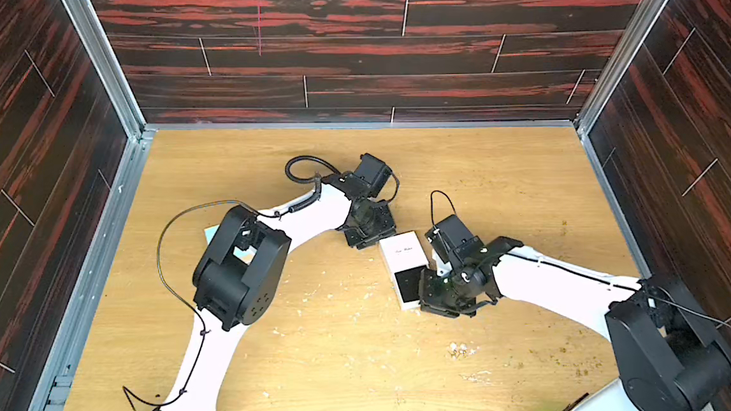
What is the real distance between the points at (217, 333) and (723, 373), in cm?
54.9
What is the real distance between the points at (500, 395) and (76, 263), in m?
0.894
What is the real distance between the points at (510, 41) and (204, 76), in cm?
71.0
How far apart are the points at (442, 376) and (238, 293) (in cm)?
46.3
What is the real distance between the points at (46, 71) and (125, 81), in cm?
25.6
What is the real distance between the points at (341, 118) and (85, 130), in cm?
61.2
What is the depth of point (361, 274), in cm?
96.6
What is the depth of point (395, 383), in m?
0.834
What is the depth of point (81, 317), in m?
0.938
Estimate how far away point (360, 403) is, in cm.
81.2
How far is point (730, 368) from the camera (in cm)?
46.4
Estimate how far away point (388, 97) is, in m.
1.179
